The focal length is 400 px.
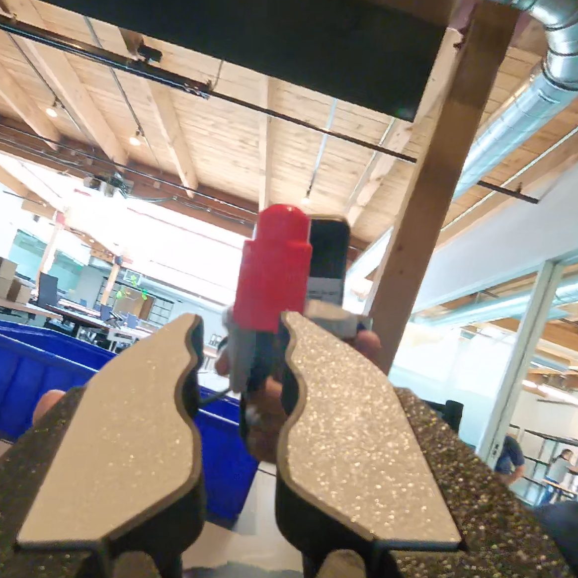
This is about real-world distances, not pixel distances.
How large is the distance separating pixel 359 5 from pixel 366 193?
2.52m

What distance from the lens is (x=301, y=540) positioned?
0.07m

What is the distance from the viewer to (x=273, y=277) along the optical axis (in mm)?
181

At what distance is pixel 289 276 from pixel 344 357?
0.08 m

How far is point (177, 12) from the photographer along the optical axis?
233.5cm

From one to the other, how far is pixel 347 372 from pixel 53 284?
5.23 meters

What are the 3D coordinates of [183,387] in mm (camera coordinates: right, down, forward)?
(-25, 24, 90)

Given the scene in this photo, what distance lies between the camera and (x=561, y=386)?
465.6 cm

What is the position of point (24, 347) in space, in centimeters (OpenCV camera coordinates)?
(-29.0, 6.5, 40.2)

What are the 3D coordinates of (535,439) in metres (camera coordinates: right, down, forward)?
(2.447, 1.552, 4.135)

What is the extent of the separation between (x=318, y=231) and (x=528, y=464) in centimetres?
463.6

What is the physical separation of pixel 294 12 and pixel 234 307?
259.0 cm

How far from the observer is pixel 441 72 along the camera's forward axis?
295.5cm

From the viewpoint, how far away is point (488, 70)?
214.4 cm

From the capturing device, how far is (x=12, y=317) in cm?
249.6

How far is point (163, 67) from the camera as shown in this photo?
13.897 ft

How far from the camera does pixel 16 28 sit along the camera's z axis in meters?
3.74
